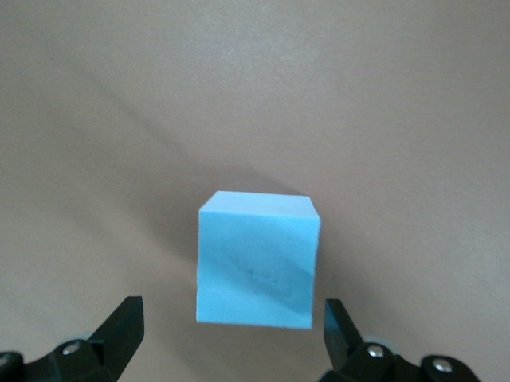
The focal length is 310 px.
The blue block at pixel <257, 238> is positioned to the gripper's right.
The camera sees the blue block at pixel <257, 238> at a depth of 0.151 metres.
